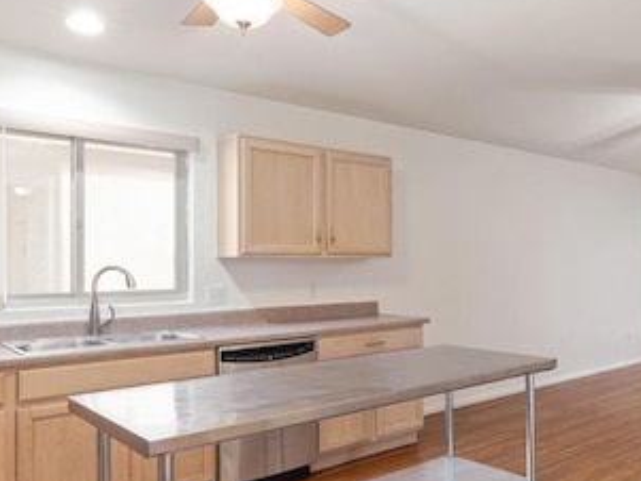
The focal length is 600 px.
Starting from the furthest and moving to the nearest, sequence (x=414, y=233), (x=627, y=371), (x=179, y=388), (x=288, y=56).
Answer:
(x=627, y=371), (x=414, y=233), (x=288, y=56), (x=179, y=388)

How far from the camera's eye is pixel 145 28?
3275mm

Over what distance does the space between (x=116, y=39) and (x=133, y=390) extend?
6.33 feet

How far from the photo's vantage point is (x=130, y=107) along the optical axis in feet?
12.8

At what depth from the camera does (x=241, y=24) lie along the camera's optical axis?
2192mm

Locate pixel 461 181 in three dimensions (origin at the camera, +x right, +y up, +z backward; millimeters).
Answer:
(1288, 533, -5279)

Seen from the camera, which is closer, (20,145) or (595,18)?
(595,18)

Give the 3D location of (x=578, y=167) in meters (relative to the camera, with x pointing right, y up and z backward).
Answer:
(2.90, 0.84, -6.29)

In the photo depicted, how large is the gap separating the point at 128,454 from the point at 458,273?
10.1 ft

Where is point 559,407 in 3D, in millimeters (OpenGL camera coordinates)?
(2105, -1485, -4931)

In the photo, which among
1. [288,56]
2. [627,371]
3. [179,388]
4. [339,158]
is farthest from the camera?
[627,371]

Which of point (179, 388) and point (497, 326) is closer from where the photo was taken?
point (179, 388)

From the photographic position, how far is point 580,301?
6.21 metres

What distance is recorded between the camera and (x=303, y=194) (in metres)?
4.10

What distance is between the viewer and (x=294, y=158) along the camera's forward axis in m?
4.07

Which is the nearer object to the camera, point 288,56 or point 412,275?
point 288,56

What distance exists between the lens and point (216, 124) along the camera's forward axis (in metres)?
4.14

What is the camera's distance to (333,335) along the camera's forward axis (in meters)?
3.80

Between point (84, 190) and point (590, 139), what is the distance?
418 centimetres

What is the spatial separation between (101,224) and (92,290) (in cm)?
40

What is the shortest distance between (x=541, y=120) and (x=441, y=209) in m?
1.15

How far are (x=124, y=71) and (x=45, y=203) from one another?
87cm

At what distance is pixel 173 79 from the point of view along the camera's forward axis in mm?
4004
